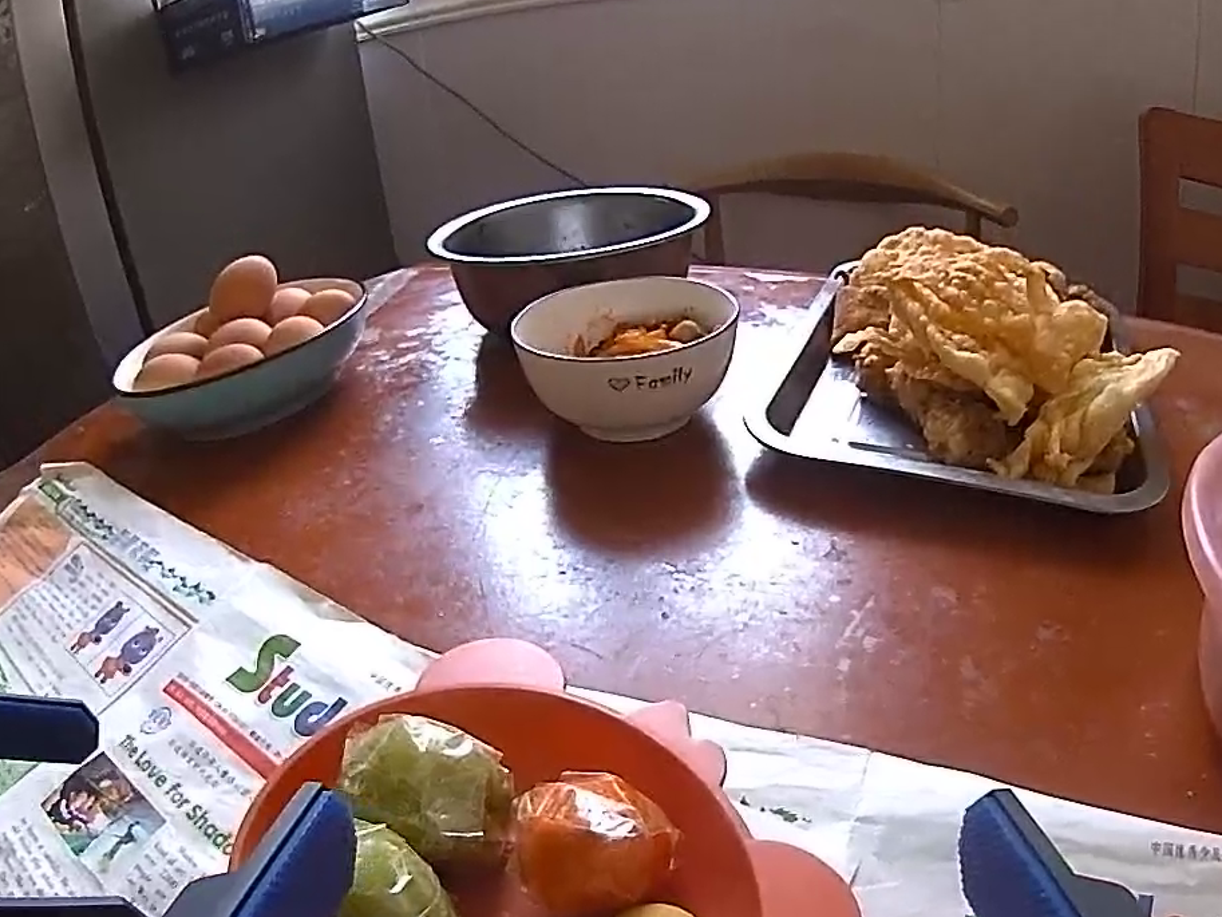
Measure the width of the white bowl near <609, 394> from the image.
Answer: That'd be about 10.1 centimeters.
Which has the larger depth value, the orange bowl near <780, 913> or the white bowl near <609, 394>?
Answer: The white bowl, by depth.
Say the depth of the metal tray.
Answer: 41.8 centimeters.
